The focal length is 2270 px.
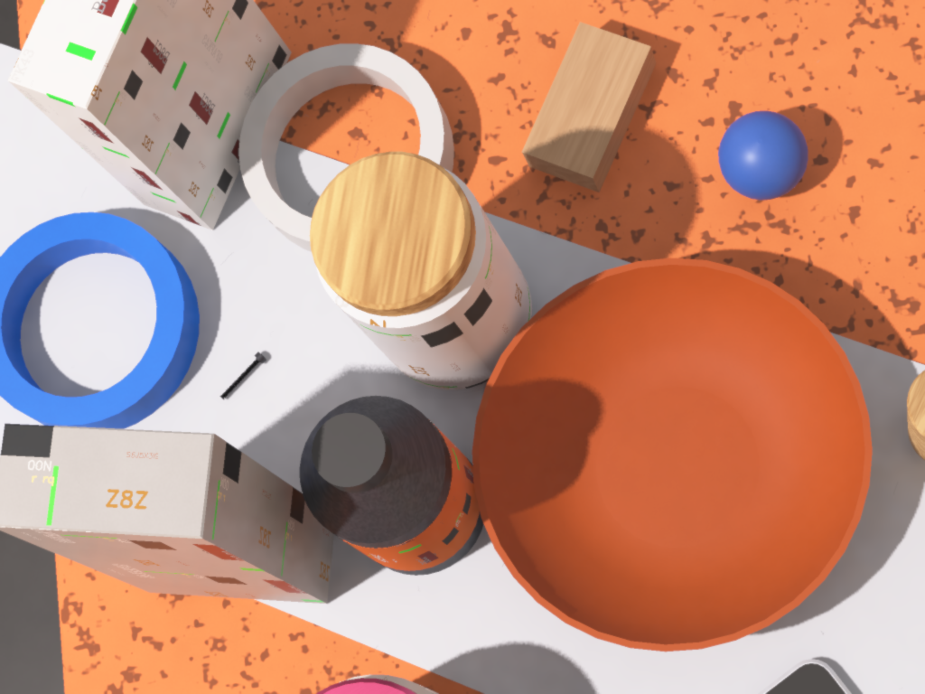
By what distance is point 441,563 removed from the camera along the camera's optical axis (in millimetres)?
1002

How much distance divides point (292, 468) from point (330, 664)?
92 millimetres

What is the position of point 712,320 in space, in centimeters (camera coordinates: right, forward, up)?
(11.0, 100.2, 1.2)

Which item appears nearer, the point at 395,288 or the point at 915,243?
the point at 395,288

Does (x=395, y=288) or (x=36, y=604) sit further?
(x=36, y=604)

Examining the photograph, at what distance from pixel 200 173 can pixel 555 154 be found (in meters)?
0.162

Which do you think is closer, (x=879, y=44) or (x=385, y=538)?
(x=385, y=538)

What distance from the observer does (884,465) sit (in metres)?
0.989

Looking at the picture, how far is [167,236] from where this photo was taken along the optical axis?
3.545ft

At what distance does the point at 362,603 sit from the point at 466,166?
20.9cm

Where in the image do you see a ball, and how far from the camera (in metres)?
(762, 155), 0.994 metres

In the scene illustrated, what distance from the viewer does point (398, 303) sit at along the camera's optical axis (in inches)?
35.48

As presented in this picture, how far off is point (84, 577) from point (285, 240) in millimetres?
183

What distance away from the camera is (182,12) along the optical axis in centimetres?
96.4

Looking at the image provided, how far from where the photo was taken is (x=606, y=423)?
1.013 meters

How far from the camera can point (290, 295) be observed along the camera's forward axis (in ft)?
3.482

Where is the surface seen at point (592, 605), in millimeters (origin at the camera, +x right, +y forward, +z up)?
(56, 974, -111)

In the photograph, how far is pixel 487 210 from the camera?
3.458 ft
